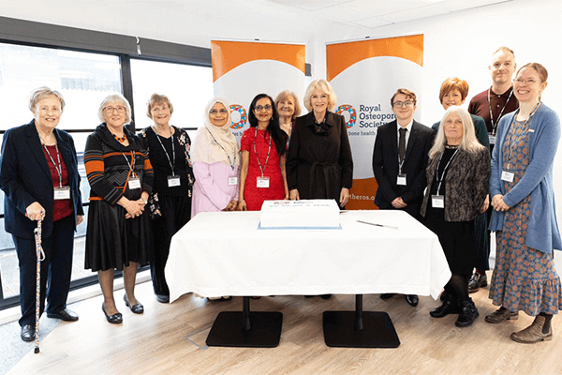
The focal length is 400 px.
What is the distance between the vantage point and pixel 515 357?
240 cm

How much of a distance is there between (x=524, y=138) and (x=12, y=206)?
3.33m

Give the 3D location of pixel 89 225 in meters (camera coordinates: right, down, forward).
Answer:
(-1.34, 0.27, 2.81)

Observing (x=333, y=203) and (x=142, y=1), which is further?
(x=142, y=1)

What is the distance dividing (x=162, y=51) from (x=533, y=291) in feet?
11.6

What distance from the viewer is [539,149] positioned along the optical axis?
2410 millimetres

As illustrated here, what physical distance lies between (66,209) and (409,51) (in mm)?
3092

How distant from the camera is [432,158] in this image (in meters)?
2.79

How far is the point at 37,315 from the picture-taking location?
2586mm

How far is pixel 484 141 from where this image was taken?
2.93 meters

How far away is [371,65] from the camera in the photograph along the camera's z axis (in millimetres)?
3725

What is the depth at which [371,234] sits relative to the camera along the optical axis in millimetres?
2162

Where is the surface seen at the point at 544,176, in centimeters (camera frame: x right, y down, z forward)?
(162, -7, 247)

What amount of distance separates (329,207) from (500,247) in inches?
51.1

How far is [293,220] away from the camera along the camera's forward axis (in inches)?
89.9

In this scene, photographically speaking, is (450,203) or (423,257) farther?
(450,203)

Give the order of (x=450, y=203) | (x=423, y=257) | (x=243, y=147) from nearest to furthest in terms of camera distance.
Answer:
(x=423, y=257), (x=450, y=203), (x=243, y=147)

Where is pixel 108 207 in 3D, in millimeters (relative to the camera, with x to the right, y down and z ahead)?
(-1200, 140, 2797)

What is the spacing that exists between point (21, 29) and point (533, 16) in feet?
14.7

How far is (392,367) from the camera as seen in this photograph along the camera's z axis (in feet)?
7.62

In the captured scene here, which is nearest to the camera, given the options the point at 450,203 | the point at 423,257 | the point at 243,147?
the point at 423,257

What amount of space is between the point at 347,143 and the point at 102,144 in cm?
183

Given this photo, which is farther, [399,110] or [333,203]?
[399,110]
